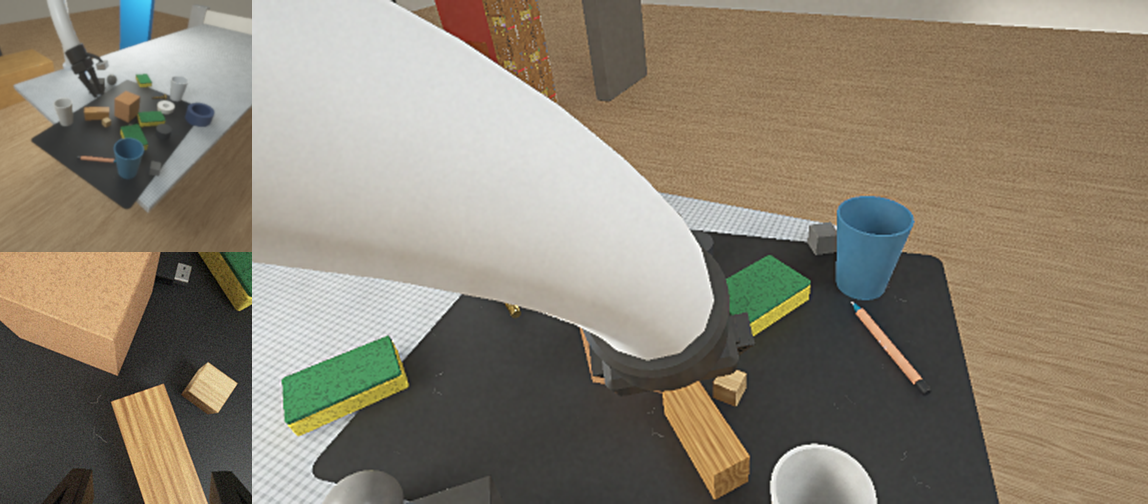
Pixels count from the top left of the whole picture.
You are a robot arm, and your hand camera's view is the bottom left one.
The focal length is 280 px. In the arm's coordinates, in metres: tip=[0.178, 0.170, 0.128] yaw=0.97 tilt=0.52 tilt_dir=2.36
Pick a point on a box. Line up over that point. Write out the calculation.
Box: at (66, 298)
Spot straight below the gripper: (140, 462)
Error right in the image ≈ -0.038 m
Error up in the image ≈ 0.078 m
Image right, in the arm's axes = (cos(yaw), sin(yaw)) = (cos(0.97), sin(0.97)) = (0.565, 0.825)
Image up, in the arm's axes = (-sin(yaw), cos(yaw)) = (-0.825, 0.565)
Move = error right × image right + error up × image up = -0.038 × (0.565, 0.825) + 0.078 × (-0.825, 0.565) = (-0.086, 0.013) m
Goal = tip + move = (0.178, 0.170) + (-0.086, 0.013) = (0.092, 0.183) m
Distance to move = √((-0.086)² + 0.013²) = 0.087 m
Lined up to begin with (within 0.02 m)? 0.087 ≥ 0.02, so no
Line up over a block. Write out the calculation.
Block: at (157, 448)
Spot straight below the gripper: (140, 462)
Error right in the image ≈ 0.010 m
Error up in the image ≈ 0.008 m
Image right, in the arm's axes = (cos(yaw), sin(yaw)) = (cos(0.97), sin(0.97)) = (0.565, 0.825)
Image up, in the arm's axes = (-sin(yaw), cos(yaw)) = (-0.825, 0.565)
Move = error right × image right + error up × image up = 0.010 × (0.565, 0.825) + 0.008 × (-0.825, 0.565) = (-0.001, 0.013) m
Goal = tip + move = (0.178, 0.170) + (-0.001, 0.013) = (0.177, 0.183) m
Distance to move = √((-0.001)² + 0.013²) = 0.013 m
Lined up to begin with (within 0.02 m)? 0.013 < 0.02, so yes
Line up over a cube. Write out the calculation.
Cube: at (209, 389)
Spot straight below the gripper: (140, 462)
Error right in the image ≈ 0.047 m
Error up in the image ≈ 0.047 m
Image right, in the arm's axes = (cos(yaw), sin(yaw)) = (cos(0.97), sin(0.97)) = (0.565, 0.825)
Image up, in the arm's axes = (-sin(yaw), cos(yaw)) = (-0.825, 0.565)
Move = error right × image right + error up × image up = 0.047 × (0.565, 0.825) + 0.047 × (-0.825, 0.565) = (-0.012, 0.065) m
Goal = tip + move = (0.178, 0.170) + (-0.012, 0.065) = (0.166, 0.235) m
Distance to move = √((-0.012)² + 0.065²) = 0.066 m
Lined up to begin with (within 0.02 m)? 0.066 ≥ 0.02, so no
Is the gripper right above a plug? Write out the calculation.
Plug: at (171, 271)
Spot straight below the gripper: (140, 462)
Error right in the image ≈ 0.024 m
Error up in the image ≈ 0.140 m
Image right, in the arm's axes = (cos(yaw), sin(yaw)) = (cos(0.97), sin(0.97)) = (0.565, 0.825)
Image up, in the arm's axes = (-sin(yaw), cos(yaw)) = (-0.825, 0.565)
Move = error right × image right + error up × image up = 0.024 × (0.565, 0.825) + 0.140 × (-0.825, 0.565) = (-0.102, 0.099) m
Goal = tip + move = (0.178, 0.170) + (-0.102, 0.099) = (0.076, 0.269) m
Distance to move = √((-0.102)² + 0.099²) = 0.142 m
Lined up (within 0.02 m)? 0.142 ≥ 0.02, so no
